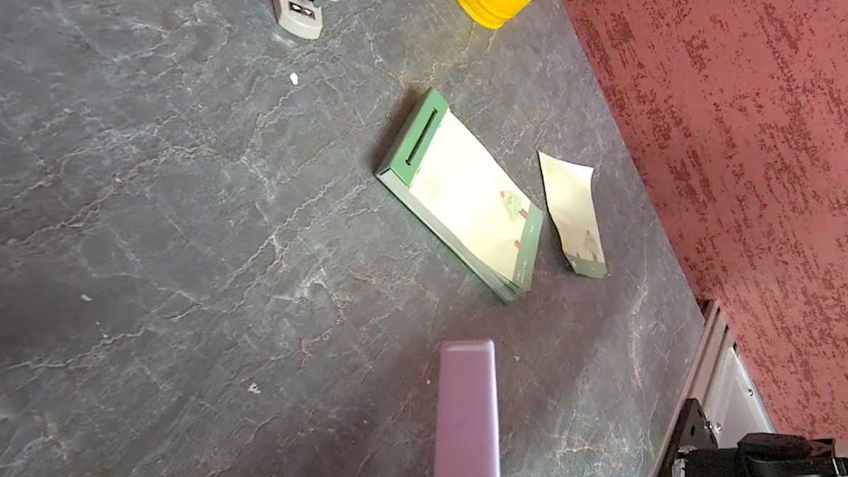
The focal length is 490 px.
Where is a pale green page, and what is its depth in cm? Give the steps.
Position in the image: (462, 187)
Edge pixels: (427, 149), (521, 243)
Size in pixels = √((521 - 427)² + (243 - 149)²) = 133 px
Physical size ≈ 10.6 cm
Depth = focal length × physical size / size in pixels = 490 × 10.6 / 133 = 39.1 cm
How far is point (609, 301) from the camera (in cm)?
51.6
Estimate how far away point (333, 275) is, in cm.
29.1
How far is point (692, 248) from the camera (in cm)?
72.5
